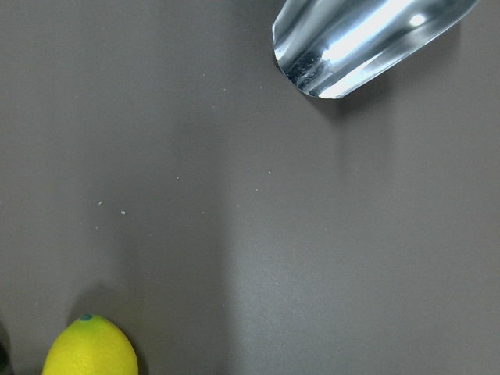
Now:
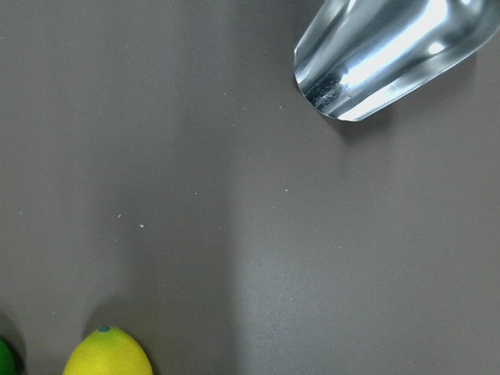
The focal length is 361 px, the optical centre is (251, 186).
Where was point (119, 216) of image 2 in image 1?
[99, 202]
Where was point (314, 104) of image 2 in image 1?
[295, 83]
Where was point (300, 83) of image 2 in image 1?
[279, 61]
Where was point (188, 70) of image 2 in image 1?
[166, 51]
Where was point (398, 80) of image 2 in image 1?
[381, 54]
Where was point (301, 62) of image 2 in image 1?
[279, 38]
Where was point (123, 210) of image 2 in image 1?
[103, 197]
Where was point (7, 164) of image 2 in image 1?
out of view
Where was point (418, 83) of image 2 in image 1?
[401, 56]
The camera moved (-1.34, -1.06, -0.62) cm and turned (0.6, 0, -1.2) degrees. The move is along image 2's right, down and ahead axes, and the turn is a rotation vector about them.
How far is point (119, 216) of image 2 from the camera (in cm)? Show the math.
In image 1: (99, 202)
Lens distortion: small
With the camera's turn undone = (99, 202) rotated by (-0.6, 0, 1.2) degrees = (99, 203)
Parallax in x = 99 - 119 = -20 px
Pixels from centre = 99 - 251 = -152 px
Depth = (focal length × move right - pixels from centre × move ahead) / parallax = (361 × (-1.34) - (-152) × (-0.62)) / (-20) = (-483.74 - 94.24) / (-20) = -577.98 / (-20) = 28.9 cm
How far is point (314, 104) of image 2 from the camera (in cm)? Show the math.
In image 1: (295, 83)
Lens distortion: small
With the camera's turn undone = (295, 83) rotated by (-0.6, 0, 1.2) degrees = (297, 88)
Parallax in x = 297 - 314 = -17 px
Pixels from centre = 297 - 251 = 46 px
Depth = (focal length × move right - pixels from centre × move ahead) / parallax = (361 × (-1.34) - 46 × (-0.62)) / (-17) = (-483.74 - (-28.52)) / (-17) = -455.22 / (-17) = 26.8 cm
